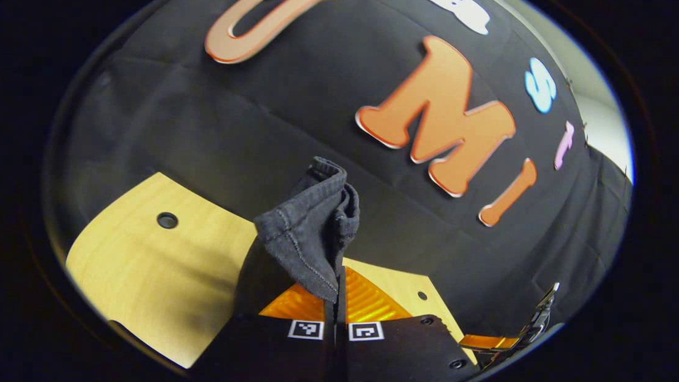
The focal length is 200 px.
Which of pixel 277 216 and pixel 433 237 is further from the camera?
pixel 433 237

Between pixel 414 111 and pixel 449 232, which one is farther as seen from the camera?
pixel 449 232

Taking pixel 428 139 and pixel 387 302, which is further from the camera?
pixel 428 139

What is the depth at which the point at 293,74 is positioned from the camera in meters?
0.32

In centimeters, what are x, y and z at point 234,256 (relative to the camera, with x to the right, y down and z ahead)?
(-26.7, 19.3, 42.5)

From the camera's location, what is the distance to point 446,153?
1.406 ft

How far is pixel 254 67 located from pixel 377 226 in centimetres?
57.5

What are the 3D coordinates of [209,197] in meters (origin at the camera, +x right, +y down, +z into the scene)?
(-0.399, 0.028, 0.511)

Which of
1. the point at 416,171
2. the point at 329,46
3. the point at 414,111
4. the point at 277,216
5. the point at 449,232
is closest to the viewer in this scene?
the point at 277,216

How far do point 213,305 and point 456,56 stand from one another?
77.4cm

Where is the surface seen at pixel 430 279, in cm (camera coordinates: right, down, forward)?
(46.9, 52.2, 84.2)

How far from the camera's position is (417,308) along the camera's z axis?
23.02 inches

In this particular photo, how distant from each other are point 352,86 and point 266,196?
1.231 ft

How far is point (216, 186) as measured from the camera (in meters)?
0.49

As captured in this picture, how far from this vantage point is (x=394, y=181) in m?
0.48

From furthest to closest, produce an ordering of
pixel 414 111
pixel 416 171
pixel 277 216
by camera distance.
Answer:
pixel 416 171 > pixel 414 111 > pixel 277 216

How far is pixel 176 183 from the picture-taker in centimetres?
48.1

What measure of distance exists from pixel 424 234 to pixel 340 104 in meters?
0.54

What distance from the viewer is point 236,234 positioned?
498 millimetres

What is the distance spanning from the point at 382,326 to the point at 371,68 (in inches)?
16.63

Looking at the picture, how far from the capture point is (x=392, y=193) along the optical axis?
0.51 metres

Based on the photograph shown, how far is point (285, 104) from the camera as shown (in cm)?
36.4

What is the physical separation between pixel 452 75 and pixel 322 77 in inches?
11.15
